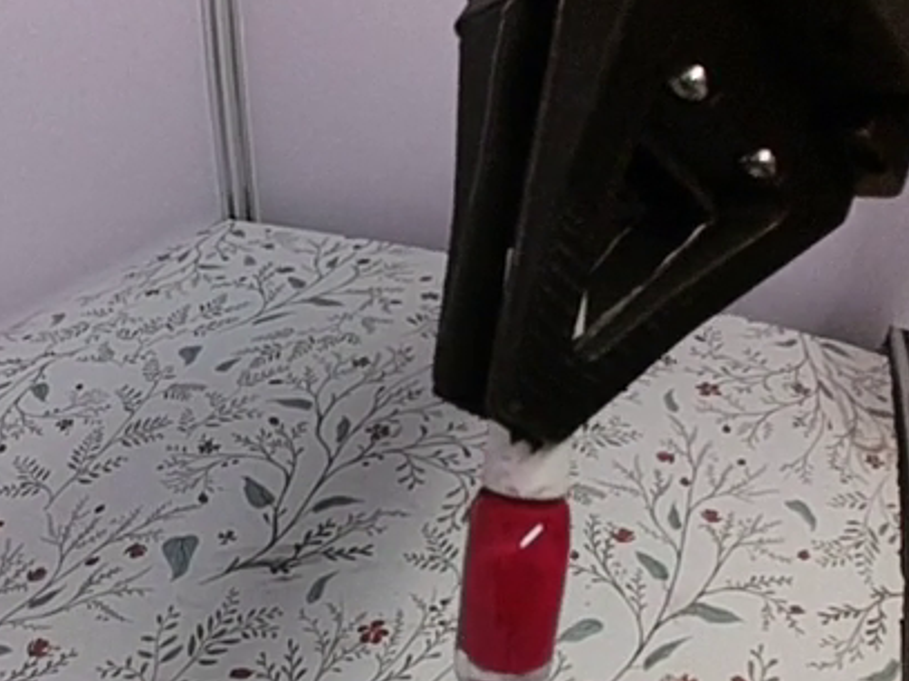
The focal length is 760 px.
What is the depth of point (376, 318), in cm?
60.9
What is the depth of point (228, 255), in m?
0.745
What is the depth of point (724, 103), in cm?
10.9
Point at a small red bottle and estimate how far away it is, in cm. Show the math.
Pixel: (517, 554)
Endpoints: (466, 563), (566, 574)
Size in the image = sqrt((566 - 466)^2 + (574 - 563)^2) = 101 px
Real size ≈ 1.8 cm
Depth = focal length * real size / size in the image = 760 * 1.8 / 101 = 13.5 cm
